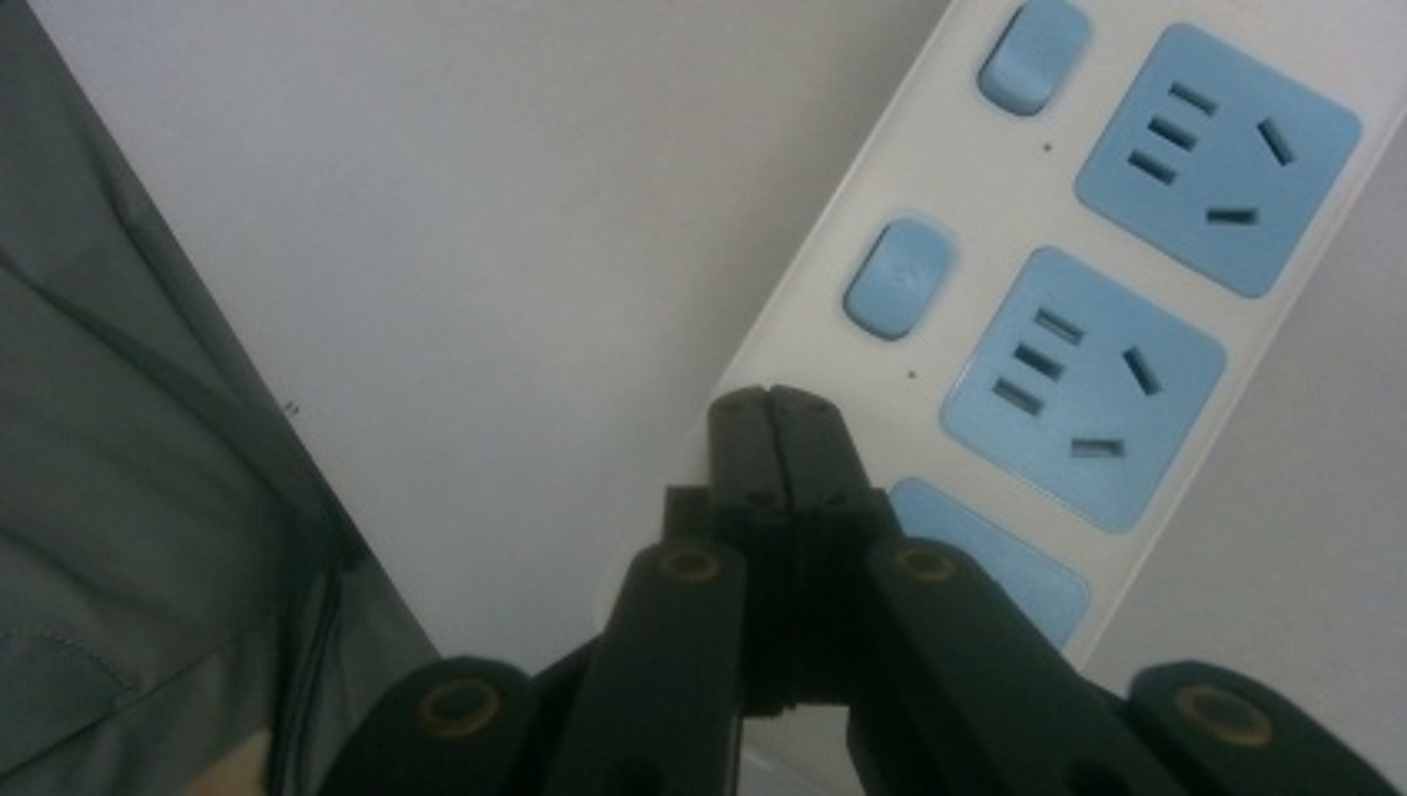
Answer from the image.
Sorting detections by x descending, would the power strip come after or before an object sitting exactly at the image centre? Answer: Before.
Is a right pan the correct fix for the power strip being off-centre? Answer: Yes.
